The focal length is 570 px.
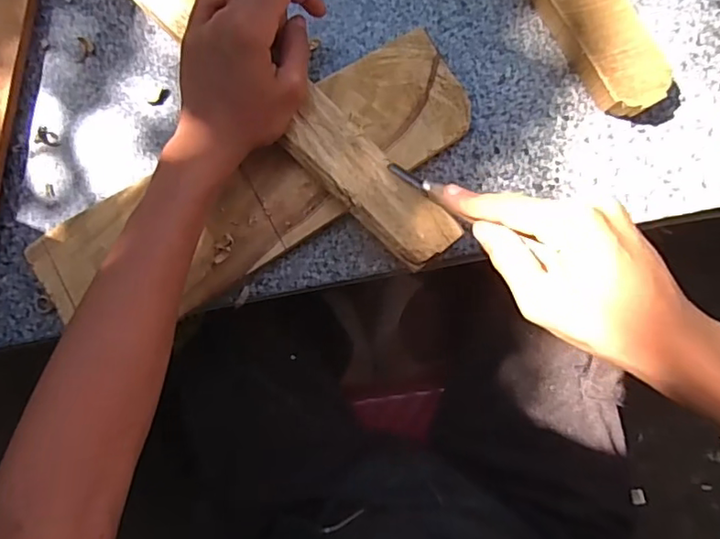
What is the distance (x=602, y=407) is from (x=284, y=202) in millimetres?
284

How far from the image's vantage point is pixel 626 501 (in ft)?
1.548

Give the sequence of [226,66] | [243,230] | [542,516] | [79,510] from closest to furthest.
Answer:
[79,510] < [226,66] < [243,230] < [542,516]

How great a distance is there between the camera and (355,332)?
0.835 metres

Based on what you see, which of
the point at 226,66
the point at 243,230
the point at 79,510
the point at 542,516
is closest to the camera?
the point at 79,510

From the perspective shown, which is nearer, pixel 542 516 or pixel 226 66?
pixel 226 66

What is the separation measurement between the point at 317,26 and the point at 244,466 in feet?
1.041

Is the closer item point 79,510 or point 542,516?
point 79,510

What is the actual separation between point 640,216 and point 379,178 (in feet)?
0.557

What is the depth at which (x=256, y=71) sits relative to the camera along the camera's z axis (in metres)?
0.325

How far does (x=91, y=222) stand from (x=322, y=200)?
0.515 ft

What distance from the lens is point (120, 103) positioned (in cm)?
38.4

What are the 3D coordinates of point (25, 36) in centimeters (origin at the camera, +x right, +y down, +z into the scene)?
(-23.6, -16.4, 37.3)

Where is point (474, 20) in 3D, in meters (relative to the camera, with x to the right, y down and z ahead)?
(0.076, -0.169, 0.380)

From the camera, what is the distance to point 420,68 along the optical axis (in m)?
0.367

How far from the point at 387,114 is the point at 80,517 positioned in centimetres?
27.8

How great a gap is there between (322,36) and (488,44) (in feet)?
0.368

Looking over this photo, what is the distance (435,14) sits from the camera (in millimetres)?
381

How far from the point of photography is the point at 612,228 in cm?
27.0

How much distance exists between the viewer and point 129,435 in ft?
0.866

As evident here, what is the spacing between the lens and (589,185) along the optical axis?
14.82 inches

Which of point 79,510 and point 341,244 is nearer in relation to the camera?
point 79,510

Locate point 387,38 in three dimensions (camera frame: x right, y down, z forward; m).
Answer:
(0.017, -0.158, 0.382)
